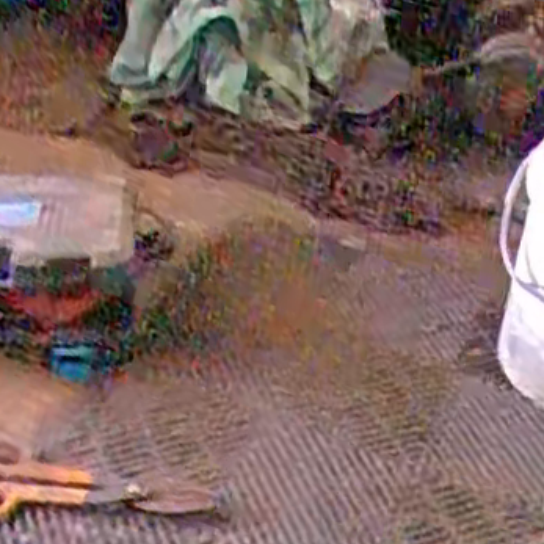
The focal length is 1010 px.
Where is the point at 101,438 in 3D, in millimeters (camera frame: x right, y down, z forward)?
(-200, 195, 1193)

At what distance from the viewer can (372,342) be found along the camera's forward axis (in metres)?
1.446

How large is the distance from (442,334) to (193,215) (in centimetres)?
49.3

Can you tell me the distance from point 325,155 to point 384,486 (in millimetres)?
628

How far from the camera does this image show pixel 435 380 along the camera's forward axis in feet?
4.554

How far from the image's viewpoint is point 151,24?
170.3cm

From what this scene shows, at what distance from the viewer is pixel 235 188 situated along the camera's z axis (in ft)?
5.469

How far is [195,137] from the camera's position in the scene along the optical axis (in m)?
1.718

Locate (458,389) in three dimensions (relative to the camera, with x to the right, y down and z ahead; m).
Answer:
(0.256, 0.161, 1.365)

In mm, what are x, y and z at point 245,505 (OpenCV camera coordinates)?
(-31, 267, 1144)

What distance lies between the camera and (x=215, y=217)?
1.686 metres

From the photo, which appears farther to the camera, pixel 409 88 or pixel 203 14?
pixel 409 88

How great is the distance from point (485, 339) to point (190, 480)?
485mm

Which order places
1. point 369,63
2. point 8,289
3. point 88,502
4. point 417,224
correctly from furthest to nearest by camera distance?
point 369,63
point 417,224
point 8,289
point 88,502

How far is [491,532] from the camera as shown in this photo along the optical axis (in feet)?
3.805

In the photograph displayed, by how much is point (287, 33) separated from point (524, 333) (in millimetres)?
651

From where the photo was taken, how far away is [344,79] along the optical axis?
181.1cm

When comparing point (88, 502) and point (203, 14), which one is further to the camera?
point (203, 14)

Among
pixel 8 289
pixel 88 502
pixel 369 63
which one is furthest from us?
pixel 369 63

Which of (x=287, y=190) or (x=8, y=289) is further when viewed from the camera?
(x=287, y=190)

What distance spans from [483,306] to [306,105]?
45.9 cm

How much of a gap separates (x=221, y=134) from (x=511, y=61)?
51.4 cm

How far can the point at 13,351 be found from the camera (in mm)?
1257
